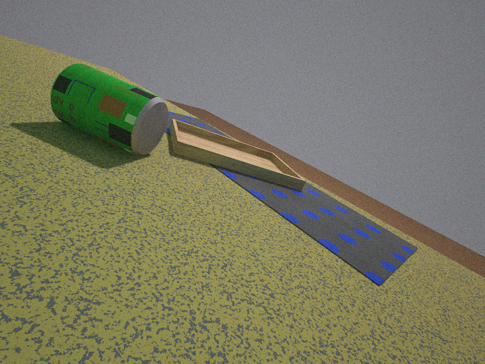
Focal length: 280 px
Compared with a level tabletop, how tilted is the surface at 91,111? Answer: 88 deg
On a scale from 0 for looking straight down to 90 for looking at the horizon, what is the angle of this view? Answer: 73 deg
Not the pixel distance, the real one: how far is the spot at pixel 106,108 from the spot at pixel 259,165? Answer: 28.7 centimeters
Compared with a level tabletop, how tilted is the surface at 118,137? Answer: 63 deg
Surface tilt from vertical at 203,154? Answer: 0 deg
